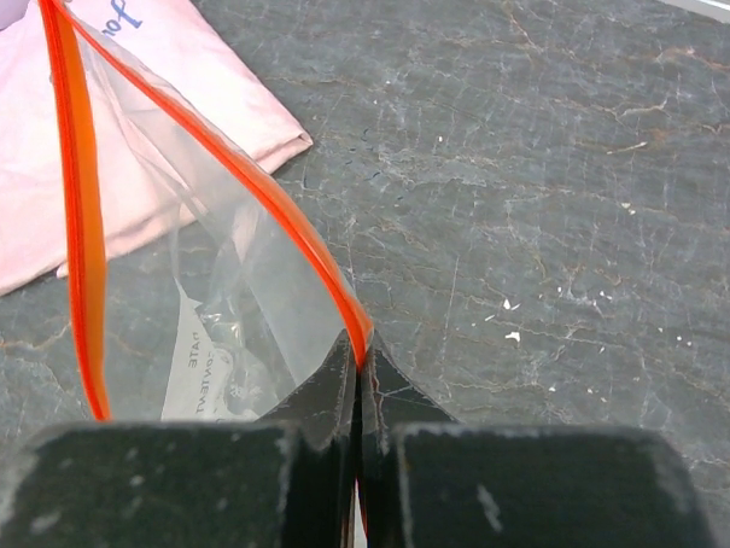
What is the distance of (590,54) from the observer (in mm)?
426

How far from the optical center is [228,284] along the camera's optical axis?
39.5 cm

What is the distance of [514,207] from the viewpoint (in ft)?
1.27

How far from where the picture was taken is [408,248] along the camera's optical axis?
0.39m

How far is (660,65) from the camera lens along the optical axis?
1.359ft

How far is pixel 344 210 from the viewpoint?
0.41 meters

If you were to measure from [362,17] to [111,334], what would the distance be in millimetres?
382

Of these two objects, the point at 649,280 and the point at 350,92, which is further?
the point at 350,92

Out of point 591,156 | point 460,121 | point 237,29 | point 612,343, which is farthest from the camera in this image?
point 237,29

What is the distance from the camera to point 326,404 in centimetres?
8.6

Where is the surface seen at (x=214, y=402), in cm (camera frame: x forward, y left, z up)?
(37.4, 12.1, -10.3)

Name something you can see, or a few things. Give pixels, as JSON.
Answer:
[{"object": "zipper", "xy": [237, 164]}]

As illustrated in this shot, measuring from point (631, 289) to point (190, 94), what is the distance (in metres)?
0.41

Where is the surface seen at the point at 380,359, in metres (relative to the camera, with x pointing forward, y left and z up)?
(0.114, -0.004, -0.021)

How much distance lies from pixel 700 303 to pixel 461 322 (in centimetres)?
17.7

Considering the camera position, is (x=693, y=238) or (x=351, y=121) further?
(x=351, y=121)

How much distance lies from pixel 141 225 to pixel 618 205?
0.40 metres

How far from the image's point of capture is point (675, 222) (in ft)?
1.21
